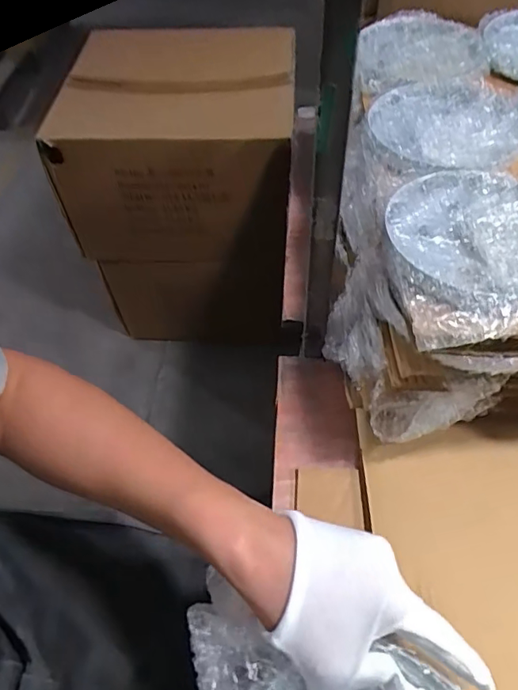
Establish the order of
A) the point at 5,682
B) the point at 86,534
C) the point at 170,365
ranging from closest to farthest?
the point at 5,682, the point at 86,534, the point at 170,365

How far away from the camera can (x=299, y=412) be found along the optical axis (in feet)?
1.564

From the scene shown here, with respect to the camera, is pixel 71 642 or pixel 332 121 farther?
pixel 71 642

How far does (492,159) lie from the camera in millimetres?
411

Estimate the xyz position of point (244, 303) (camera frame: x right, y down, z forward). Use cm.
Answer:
(-3.3, -9.4, 114.9)

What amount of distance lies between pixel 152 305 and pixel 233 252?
244mm

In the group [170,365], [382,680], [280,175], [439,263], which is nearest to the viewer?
[382,680]

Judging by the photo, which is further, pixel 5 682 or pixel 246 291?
pixel 246 291

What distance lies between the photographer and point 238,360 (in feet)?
4.026

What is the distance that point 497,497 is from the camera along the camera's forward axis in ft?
1.422

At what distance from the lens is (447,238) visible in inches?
14.37

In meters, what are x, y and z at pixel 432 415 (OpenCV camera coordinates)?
(0.138, 0.055, 0.403)

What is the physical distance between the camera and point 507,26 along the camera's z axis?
528 millimetres

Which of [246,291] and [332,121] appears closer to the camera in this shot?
[332,121]

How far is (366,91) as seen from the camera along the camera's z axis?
1.612 ft

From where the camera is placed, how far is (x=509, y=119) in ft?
1.439

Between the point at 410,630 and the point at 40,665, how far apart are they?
288mm

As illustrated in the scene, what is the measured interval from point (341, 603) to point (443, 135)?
1.233 feet

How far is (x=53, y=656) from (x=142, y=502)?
0.177 m

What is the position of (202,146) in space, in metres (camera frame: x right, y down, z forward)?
(-0.095, -0.334, 0.856)

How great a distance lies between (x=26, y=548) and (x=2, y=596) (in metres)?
0.039

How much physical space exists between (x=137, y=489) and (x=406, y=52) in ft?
1.587

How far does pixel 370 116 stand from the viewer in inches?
18.09
